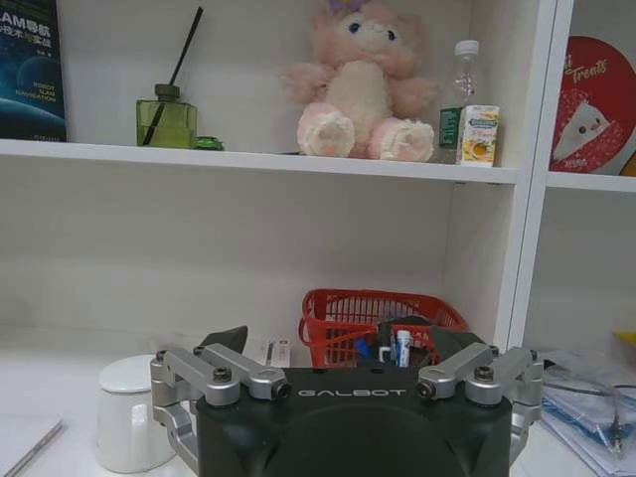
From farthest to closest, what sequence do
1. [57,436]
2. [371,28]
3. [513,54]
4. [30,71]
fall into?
[30,71] > [371,28] > [513,54] > [57,436]

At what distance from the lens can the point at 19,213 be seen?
708 mm

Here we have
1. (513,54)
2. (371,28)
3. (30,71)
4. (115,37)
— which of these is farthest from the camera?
(115,37)

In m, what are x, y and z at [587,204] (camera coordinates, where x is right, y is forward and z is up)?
(0.475, 0.689, 0.072)

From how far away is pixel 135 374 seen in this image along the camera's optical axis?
41.1 centimetres

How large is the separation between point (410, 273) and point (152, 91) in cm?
55.2

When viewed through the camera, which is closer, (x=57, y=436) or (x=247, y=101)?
(x=57, y=436)

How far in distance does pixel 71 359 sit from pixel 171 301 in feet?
0.585

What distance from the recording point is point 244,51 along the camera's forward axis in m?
0.654

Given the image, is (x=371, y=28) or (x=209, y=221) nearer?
(x=371, y=28)

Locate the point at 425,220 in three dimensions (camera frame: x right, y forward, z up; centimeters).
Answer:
(18.8, 69.7, 4.4)

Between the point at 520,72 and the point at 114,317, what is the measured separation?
762mm

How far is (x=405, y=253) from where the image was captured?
27.82 inches

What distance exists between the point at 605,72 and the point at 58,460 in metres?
0.872

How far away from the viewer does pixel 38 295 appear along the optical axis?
732mm

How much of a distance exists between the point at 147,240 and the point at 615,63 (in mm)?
809

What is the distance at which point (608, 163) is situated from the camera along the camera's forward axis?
2.109 ft

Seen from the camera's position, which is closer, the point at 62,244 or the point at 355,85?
the point at 355,85

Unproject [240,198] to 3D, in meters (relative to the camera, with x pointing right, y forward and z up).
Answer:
(-0.139, 0.694, 0.082)

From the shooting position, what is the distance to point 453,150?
21.02 inches

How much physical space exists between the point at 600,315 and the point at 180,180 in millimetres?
806

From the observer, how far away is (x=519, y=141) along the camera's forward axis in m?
0.457

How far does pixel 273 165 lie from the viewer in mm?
455
